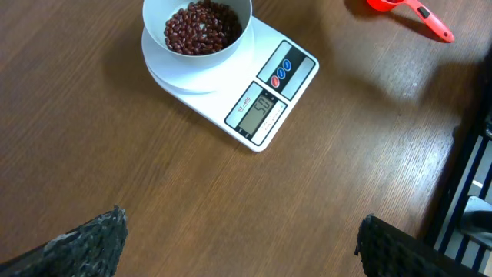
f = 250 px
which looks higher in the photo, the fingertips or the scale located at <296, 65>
The scale located at <296, 65>.
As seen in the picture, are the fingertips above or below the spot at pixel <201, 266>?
Above.
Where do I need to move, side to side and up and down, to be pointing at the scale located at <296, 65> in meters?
0.067 m to the right, 0.013 m up.
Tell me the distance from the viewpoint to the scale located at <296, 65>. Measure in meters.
0.335 m.
